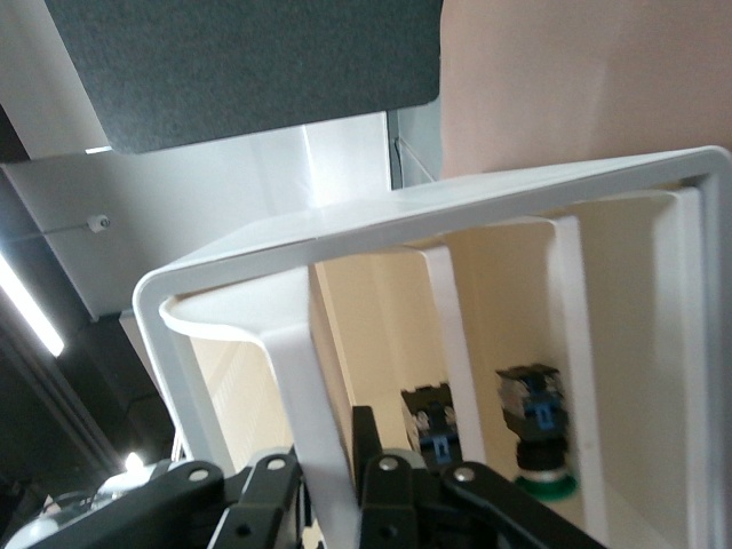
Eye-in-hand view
Estimate depth: point (485,515). Give it in mm. Roughly is fine. Number only.
Answer:
99
From the camera's point of view, which is nearer: point (550,466) or point (558,98)?
Answer:
point (550,466)
what depth is point (430,463) at
Give it in mm. Roughly is fine. Number only.
Answer:
257
Quick one: depth of point (691,424) (mm)? Roughly is fine. Number only.
Answer:
255
Which is nearest the camera out of point (318,450) and point (659,329)?
Answer:
point (318,450)
Between point (318,450) and point (550,466), what's the distance (mm)? Roughly is fine. Number only.
Answer:
201
